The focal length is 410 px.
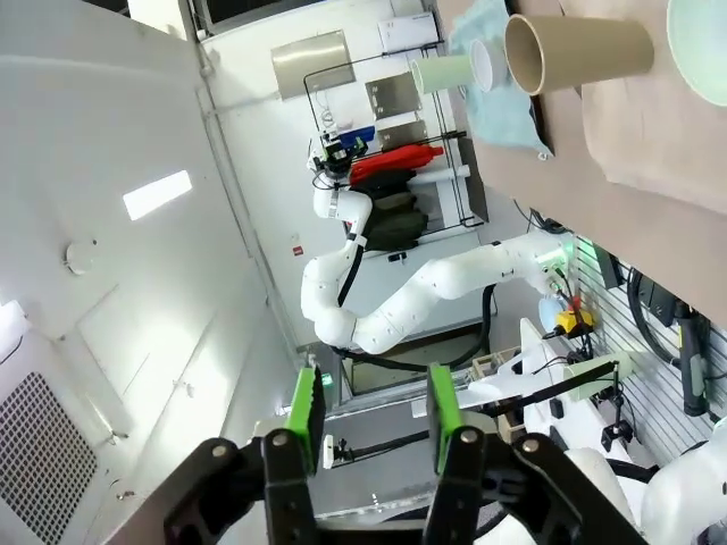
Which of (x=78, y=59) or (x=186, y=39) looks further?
(x=186, y=39)

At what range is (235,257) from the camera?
13.209ft

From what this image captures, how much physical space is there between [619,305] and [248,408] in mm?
3228

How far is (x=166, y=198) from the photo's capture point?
2.84 m

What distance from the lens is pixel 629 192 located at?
0.48 metres

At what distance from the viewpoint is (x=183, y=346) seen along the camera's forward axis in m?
2.63

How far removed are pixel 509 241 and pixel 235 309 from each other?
10.304ft

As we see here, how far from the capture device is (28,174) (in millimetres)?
1445

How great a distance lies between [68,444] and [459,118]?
14.277ft

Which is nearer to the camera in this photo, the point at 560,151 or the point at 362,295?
the point at 560,151

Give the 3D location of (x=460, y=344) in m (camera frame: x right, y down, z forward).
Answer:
(1.191, 0.823, 5.223)

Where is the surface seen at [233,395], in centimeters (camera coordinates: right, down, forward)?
(-111.3, 94.1, 317.9)

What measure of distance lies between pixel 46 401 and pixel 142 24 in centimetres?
314.8

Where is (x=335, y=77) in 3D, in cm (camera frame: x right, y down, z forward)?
(-35.0, -214.3, 397.9)

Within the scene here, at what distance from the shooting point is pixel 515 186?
3.041 feet

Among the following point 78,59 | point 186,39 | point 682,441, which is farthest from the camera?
point 186,39

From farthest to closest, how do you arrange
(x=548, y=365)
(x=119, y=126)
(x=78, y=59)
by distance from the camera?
(x=119, y=126), (x=78, y=59), (x=548, y=365)

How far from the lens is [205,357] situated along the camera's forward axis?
9.510 ft

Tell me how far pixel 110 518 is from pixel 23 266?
3.901ft

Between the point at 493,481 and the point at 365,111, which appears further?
the point at 365,111

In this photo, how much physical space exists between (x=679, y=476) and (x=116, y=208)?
2733 millimetres

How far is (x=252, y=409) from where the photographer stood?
137.82 inches

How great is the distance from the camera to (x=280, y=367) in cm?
453.1
